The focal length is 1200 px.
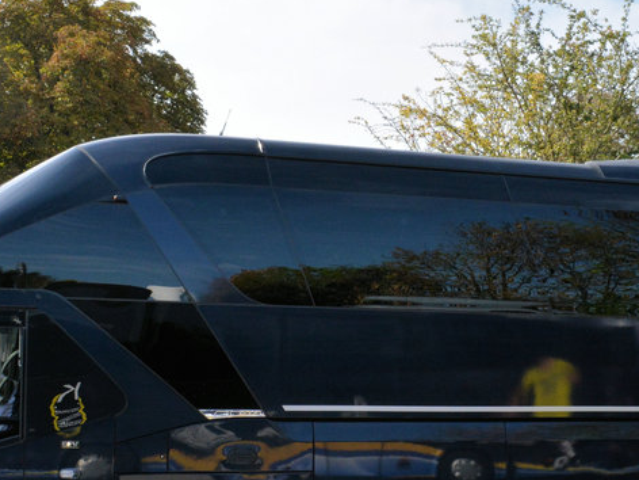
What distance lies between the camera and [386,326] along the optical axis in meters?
9.26

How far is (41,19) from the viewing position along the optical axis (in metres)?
35.0

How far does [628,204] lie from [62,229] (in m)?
4.79

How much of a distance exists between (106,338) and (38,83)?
1012 inches

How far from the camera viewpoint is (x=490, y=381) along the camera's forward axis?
9.43 m

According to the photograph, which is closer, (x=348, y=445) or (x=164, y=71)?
(x=348, y=445)

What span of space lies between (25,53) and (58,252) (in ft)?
88.2

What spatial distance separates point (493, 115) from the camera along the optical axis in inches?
1015

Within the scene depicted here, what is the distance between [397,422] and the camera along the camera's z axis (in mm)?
9213

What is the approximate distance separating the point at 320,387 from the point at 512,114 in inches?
688

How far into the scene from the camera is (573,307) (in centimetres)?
977

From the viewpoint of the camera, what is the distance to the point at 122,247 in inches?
354

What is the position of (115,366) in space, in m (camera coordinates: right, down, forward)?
(-1.48, 0.92, 8.87)

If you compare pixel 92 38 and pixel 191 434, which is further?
pixel 92 38

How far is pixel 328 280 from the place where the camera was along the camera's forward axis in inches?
362

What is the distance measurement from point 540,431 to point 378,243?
201 centimetres

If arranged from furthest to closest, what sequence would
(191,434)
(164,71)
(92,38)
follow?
(164,71), (92,38), (191,434)

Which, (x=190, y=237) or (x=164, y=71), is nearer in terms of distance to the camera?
(x=190, y=237)

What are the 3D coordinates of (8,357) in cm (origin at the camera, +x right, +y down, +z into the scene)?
(-222, 84, 881)

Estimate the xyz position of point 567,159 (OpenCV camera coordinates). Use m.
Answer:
(5.16, -1.67, 24.49)

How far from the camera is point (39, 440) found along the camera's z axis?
28.8 feet

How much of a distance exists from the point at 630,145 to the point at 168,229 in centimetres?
1806

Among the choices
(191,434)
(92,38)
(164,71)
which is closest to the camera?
(191,434)
